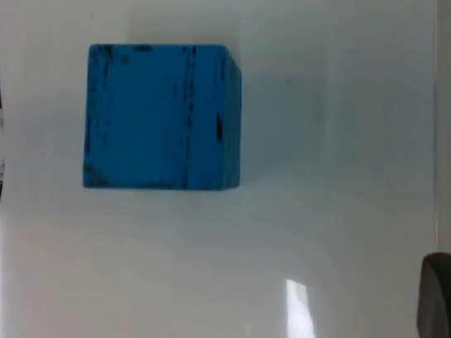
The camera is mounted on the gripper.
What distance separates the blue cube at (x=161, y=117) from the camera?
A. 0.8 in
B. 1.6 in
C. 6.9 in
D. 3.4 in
C. 6.9 in
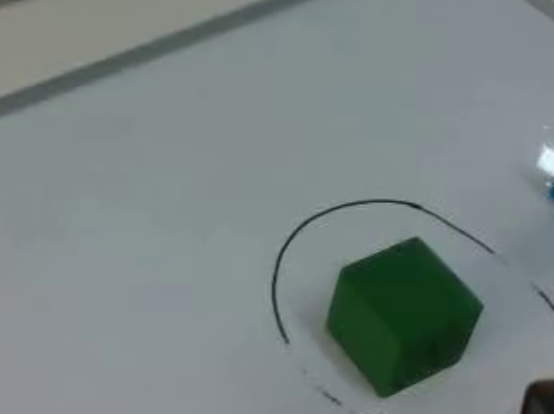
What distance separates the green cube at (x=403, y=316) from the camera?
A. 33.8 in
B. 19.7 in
B. 19.7 in
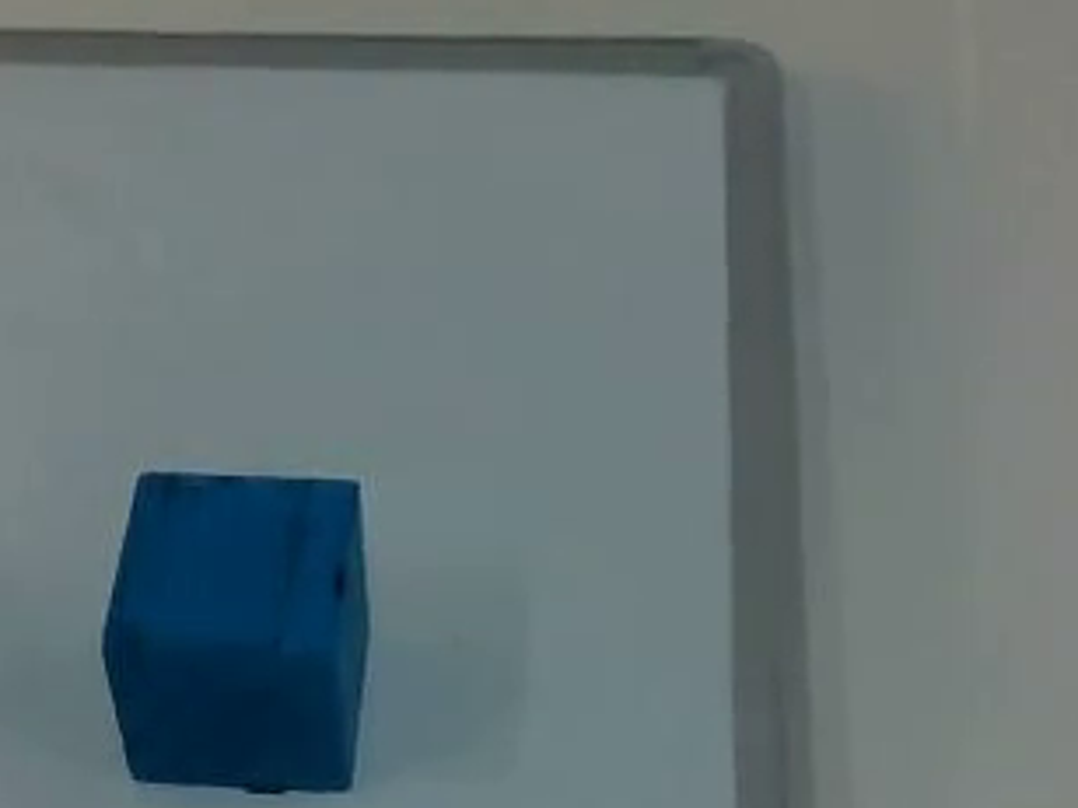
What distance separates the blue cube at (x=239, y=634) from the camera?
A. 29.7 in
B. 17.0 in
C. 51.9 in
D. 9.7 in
B. 17.0 in
